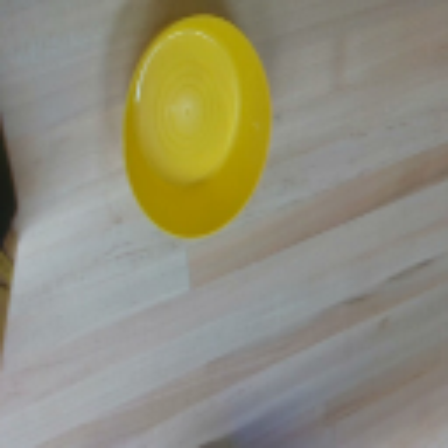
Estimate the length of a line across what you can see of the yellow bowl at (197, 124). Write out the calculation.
Physical size ≈ 11.4 cm
Edge pixels: (124, 126), (267, 126)
Size in pixels = 267 - 124 = 143 px
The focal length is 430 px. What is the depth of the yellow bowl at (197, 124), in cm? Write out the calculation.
Distance = focal length * physical size / size in pixels = 430 * 11.4 / 143 = 34.3 cm
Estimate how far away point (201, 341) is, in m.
0.438
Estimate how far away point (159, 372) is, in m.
0.434
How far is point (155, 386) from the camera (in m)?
0.439
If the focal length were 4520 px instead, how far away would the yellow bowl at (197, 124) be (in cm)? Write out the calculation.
Distance = focal length * physical size / size in pixels = 4520 * 11.4 / 143 = 360.3 cm
